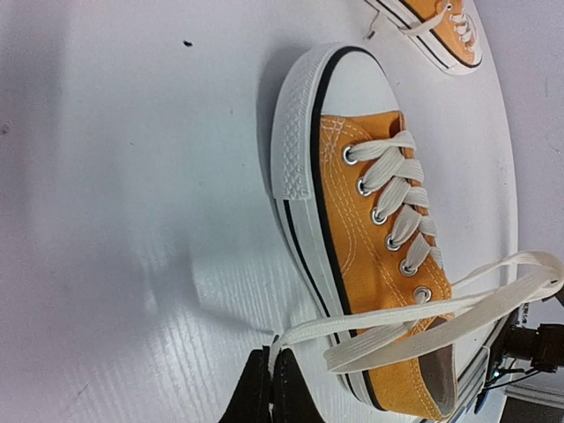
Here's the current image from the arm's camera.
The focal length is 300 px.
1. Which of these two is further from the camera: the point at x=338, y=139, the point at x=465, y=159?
point at x=465, y=159
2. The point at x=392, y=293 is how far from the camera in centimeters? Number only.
15.1
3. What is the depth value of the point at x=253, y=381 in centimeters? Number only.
7.1
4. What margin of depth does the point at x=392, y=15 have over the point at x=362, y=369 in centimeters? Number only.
9.7
